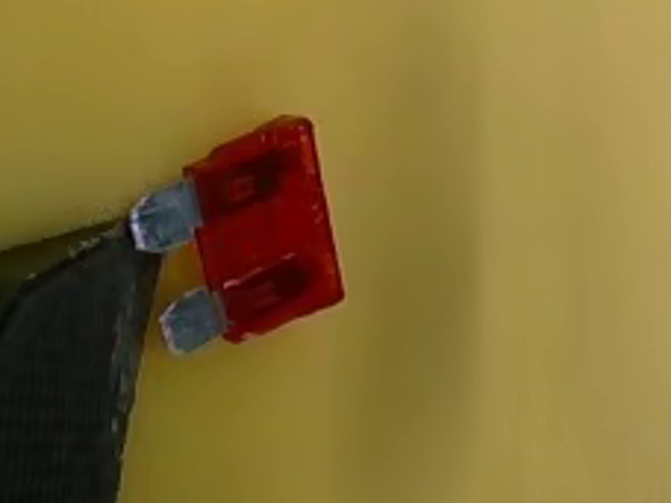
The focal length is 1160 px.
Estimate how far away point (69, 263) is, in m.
0.080
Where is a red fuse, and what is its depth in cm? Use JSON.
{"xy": [248, 201], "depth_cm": 10.4}
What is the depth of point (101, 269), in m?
0.084
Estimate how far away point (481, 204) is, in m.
0.169
